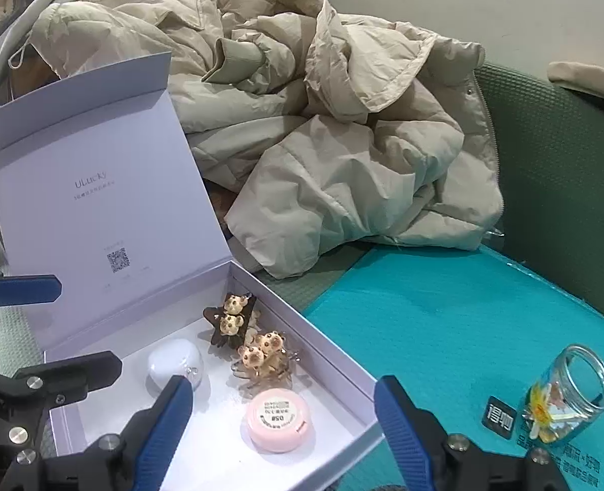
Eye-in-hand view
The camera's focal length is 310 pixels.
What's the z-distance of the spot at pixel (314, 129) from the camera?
37.3 cm
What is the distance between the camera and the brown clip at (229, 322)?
26.1 cm
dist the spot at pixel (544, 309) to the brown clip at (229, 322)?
42.4 cm
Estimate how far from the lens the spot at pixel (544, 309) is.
34.2 cm
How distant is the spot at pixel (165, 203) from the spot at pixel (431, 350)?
30.8 cm
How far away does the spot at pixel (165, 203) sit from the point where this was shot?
28.8 cm
